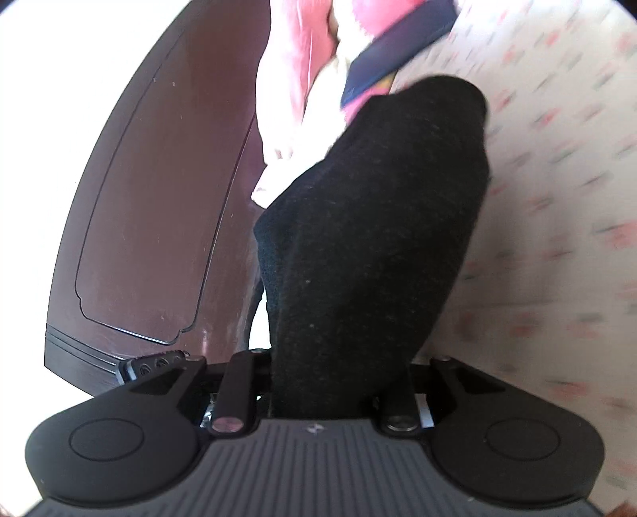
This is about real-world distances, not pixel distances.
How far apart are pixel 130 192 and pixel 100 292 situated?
0.262 metres

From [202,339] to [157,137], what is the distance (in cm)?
53.4

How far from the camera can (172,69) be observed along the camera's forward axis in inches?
25.99

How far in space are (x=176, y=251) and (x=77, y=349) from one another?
388mm

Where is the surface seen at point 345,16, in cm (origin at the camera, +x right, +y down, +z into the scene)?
(5.9, -51.8, 44.2)

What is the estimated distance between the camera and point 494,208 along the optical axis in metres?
0.153

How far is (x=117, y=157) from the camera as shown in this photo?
0.620m

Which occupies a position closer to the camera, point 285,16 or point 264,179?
point 285,16

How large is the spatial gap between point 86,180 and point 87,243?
0.589ft

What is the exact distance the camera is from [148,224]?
631 millimetres

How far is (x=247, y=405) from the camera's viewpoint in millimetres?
64

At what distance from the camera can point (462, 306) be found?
0.163 meters

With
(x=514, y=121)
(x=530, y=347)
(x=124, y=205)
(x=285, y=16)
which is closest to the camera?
(x=530, y=347)

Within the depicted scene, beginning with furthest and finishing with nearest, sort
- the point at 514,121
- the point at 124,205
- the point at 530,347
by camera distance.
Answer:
the point at 124,205, the point at 514,121, the point at 530,347

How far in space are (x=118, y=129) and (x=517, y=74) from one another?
0.885 metres

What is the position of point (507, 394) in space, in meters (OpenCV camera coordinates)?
(0.048, 0.032, 0.059)

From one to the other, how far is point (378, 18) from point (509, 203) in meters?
0.486

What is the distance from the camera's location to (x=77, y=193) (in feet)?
1.934

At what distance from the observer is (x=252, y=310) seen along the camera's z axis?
67.7 centimetres

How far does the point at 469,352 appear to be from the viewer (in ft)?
0.493

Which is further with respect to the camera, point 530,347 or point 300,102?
point 300,102

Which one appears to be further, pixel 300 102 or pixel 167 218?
pixel 167 218

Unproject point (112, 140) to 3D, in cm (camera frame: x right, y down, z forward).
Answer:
(-56.5, -35.6, 61.9)
